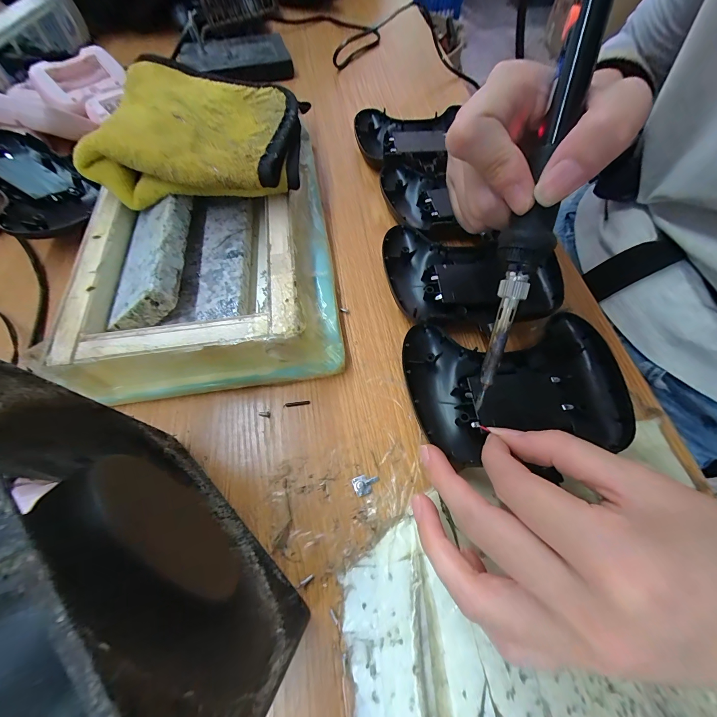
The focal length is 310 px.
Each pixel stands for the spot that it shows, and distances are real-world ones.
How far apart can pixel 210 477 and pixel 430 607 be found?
0.131 metres

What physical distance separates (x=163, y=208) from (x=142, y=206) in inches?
0.91

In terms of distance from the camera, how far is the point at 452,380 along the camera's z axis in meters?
0.197

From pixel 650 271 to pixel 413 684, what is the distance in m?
0.319

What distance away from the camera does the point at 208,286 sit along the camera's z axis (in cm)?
20.6

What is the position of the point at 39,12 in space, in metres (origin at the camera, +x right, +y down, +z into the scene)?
(-0.369, -0.401, 0.362)

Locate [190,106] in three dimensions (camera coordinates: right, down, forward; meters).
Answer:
(-0.126, -0.189, 0.234)

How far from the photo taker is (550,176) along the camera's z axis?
12.5cm

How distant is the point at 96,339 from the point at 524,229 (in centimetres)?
22.3

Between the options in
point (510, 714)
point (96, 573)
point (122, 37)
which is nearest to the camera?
point (96, 573)

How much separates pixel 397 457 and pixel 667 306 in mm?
254

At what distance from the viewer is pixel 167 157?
0.636 feet

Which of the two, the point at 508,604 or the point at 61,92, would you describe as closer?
the point at 508,604

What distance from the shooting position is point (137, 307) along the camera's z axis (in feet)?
0.591

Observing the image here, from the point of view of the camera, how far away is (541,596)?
10.5 centimetres

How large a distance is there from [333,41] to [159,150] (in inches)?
16.87

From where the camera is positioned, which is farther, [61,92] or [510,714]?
[61,92]

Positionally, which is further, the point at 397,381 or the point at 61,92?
the point at 61,92

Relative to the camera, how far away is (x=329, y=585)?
0.503ft

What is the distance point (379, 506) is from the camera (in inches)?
6.65

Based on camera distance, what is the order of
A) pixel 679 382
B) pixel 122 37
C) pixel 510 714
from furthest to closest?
pixel 122 37 > pixel 679 382 > pixel 510 714

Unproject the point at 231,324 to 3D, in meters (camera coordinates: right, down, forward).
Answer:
(-0.071, -0.019, 0.175)

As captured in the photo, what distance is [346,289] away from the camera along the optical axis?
23.8cm
